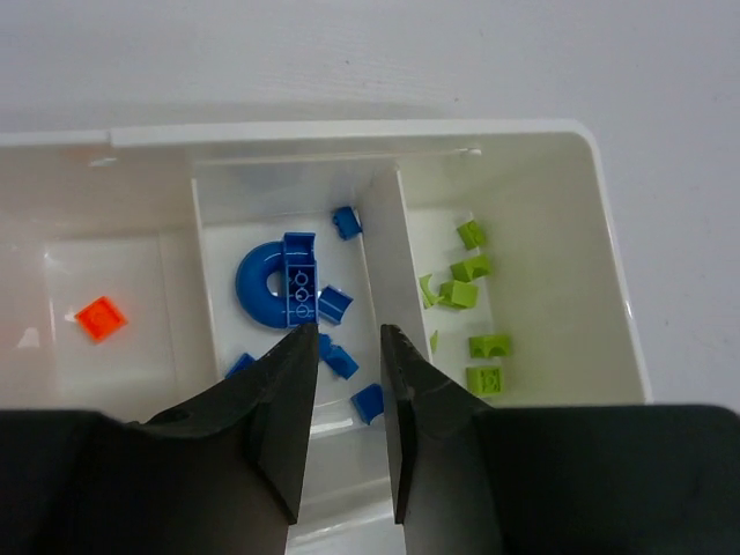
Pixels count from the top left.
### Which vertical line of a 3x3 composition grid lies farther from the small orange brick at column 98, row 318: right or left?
right

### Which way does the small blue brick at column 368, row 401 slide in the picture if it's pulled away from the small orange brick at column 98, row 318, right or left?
right

